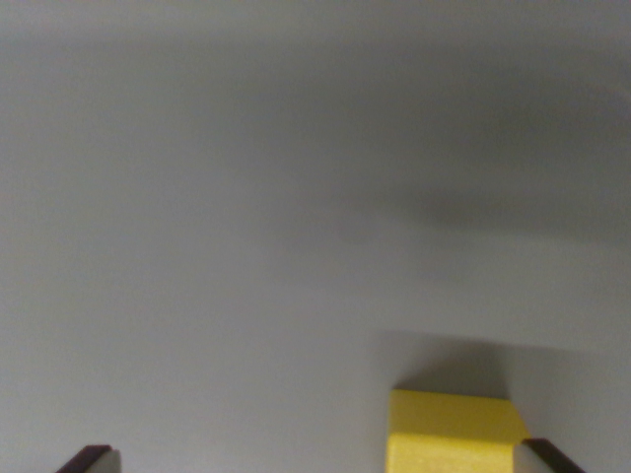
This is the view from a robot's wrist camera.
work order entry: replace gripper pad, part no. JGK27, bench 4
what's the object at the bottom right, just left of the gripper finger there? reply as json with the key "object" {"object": "yellow block"}
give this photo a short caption yellow block on a plain grey surface
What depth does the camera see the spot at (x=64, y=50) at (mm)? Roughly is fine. 233
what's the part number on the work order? JGK27
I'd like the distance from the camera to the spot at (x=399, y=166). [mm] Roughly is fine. 223
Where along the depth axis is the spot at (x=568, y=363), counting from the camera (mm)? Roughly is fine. 221
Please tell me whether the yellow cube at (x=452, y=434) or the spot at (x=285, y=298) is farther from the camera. spot at (x=285, y=298)
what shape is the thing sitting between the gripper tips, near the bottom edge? it looks like a box or block with flat sides and straight edges.
